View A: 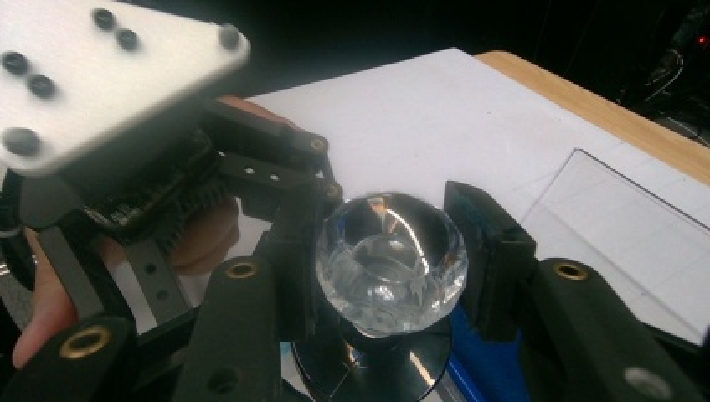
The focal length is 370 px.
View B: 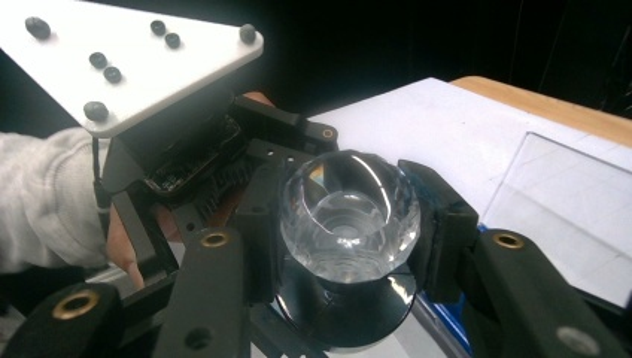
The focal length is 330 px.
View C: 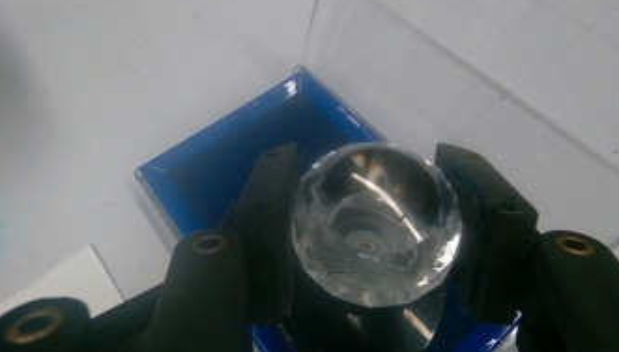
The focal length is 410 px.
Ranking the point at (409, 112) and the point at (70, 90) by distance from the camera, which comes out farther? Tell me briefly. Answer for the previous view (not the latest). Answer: The point at (409, 112) is farther.
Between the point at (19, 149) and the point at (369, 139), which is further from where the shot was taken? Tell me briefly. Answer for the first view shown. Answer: I'd go with the point at (369, 139).
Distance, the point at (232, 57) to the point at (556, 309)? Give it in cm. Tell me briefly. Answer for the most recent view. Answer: They're about 19.7cm apart.
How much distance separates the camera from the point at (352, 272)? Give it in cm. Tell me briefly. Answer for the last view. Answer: 7.6cm from the camera.
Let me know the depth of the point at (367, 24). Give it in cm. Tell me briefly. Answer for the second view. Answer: Estimated at 111.6cm.
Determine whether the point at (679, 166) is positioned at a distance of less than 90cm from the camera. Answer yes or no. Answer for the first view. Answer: yes
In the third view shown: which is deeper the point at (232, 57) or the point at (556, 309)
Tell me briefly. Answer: Looks like the point at (232, 57).
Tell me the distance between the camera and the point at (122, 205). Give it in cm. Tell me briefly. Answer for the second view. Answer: Maybe 13.3cm.
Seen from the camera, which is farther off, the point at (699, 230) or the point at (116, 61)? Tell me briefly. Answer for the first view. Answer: The point at (699, 230) is the more distant one.
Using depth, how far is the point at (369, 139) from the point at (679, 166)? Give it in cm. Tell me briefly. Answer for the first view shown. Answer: 31.4cm
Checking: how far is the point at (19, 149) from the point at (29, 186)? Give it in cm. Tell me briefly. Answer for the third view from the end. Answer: They're about 6.3cm apart.
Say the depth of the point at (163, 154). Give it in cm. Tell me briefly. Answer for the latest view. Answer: About 16.9cm from the camera.
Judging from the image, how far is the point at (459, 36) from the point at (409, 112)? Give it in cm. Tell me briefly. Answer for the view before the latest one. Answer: roughly 110.2cm
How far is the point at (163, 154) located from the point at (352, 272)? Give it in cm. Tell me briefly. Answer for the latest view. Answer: It's about 11.8cm.
